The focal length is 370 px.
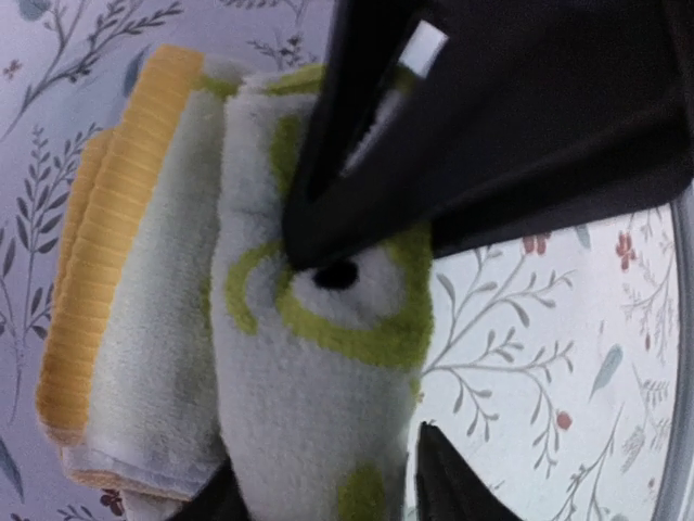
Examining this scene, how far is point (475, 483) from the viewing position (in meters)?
0.06

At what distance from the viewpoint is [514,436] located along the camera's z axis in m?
0.12

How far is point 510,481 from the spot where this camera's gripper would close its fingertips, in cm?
7.5

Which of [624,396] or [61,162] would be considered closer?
[61,162]

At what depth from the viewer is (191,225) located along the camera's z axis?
0.274 ft

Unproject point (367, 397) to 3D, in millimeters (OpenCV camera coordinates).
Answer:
(4, 25, 62)

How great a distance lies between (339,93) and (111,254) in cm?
6.2

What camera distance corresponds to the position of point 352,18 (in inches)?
2.39

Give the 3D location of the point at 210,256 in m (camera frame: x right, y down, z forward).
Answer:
(-0.032, 0.000, 0.085)

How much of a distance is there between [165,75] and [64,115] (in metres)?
0.06

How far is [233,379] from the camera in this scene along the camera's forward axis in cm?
6.2

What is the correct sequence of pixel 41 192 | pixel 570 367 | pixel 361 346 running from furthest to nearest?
pixel 570 367
pixel 41 192
pixel 361 346

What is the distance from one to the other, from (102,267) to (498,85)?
84 mm

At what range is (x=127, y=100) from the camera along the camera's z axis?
106 millimetres

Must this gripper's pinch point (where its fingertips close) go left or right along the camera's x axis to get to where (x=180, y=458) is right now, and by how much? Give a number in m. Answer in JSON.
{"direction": "left", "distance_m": 0.040}

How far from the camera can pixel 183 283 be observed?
81 mm

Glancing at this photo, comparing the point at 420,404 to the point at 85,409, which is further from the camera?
the point at 420,404

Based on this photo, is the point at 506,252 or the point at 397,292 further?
the point at 506,252

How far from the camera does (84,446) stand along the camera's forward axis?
0.07 metres

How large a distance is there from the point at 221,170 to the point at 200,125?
14 mm

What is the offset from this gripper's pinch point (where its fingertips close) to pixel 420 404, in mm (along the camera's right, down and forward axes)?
(24, -4, 17)

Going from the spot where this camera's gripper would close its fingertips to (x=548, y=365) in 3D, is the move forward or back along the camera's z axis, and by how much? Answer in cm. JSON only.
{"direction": "forward", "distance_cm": 3.0}

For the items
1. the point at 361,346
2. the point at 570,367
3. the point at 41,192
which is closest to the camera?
the point at 361,346

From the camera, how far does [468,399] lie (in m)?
0.12

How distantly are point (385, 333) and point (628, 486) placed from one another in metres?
0.18

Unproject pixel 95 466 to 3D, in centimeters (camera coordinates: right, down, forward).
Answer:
(-6.1, 5.2, 6.7)

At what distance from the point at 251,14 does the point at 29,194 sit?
10.5 centimetres
